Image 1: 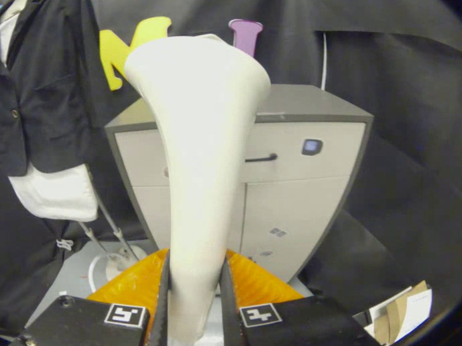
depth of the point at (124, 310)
6.0 cm
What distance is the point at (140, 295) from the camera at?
8.1 cm
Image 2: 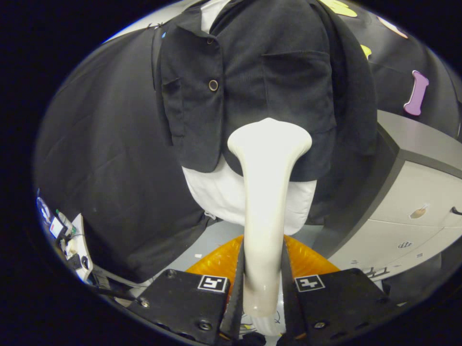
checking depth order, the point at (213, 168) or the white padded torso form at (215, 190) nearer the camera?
the point at (213, 168)
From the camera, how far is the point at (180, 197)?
120.2 cm
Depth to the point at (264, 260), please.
10.0 cm
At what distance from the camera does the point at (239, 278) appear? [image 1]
10.7 cm
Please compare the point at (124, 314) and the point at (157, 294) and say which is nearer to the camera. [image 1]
the point at (124, 314)
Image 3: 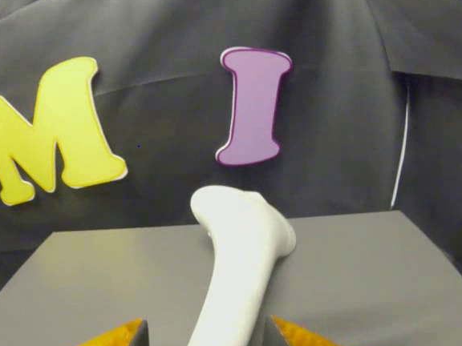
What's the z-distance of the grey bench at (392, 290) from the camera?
14.3 cm
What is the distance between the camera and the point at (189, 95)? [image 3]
46.3 cm
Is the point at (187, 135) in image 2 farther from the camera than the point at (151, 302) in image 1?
yes
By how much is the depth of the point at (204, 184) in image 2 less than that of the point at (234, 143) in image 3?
11.6 cm
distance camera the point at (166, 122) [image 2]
36.2 cm
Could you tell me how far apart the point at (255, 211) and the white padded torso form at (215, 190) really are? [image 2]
26.3 cm
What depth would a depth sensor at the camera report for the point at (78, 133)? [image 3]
44.9 cm
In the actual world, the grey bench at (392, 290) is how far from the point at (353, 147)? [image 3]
41.8 cm
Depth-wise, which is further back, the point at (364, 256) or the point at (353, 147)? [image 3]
the point at (353, 147)
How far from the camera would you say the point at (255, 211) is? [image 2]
12.5 cm
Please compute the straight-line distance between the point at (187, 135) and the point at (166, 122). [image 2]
10.0 cm
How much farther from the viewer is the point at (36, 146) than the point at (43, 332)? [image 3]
30.3 cm
